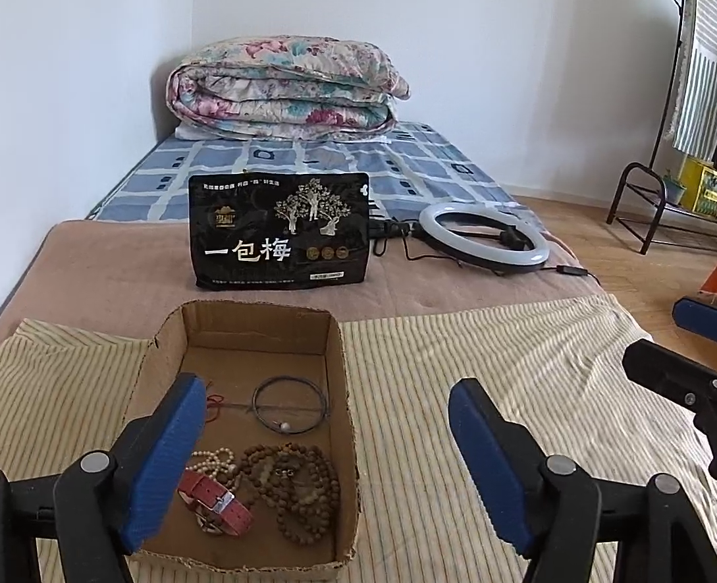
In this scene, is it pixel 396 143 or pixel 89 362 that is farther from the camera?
pixel 396 143

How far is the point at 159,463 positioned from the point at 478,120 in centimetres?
193.4

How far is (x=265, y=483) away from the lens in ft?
0.95

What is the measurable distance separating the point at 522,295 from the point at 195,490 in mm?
532

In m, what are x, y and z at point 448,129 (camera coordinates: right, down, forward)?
(0.422, -0.732, 1.723)

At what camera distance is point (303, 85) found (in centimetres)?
109.7

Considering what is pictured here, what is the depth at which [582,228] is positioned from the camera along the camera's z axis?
5.765 ft

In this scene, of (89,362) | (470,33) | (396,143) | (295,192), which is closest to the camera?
(89,362)

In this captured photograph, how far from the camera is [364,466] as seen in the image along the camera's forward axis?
1.106ft

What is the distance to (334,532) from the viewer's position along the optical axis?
27.7 cm

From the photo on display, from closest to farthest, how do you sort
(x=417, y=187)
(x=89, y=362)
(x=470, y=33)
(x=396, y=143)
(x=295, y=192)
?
(x=89, y=362) < (x=295, y=192) < (x=417, y=187) < (x=396, y=143) < (x=470, y=33)

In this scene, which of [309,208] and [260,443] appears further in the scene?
[309,208]

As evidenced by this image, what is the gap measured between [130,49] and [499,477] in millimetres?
1104

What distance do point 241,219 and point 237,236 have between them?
23 mm

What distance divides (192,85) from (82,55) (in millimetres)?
486

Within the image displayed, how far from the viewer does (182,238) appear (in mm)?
606

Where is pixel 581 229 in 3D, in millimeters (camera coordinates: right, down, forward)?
(1085, -286, 1740)

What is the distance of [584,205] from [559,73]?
0.78 m

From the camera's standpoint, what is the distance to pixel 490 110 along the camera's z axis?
5.552 ft

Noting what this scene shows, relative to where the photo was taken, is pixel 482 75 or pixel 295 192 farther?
pixel 482 75

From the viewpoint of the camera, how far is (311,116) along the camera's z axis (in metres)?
1.16

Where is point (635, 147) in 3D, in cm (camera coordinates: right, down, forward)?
(164.3, -80.8, 186.9)

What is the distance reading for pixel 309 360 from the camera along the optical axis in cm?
42.8
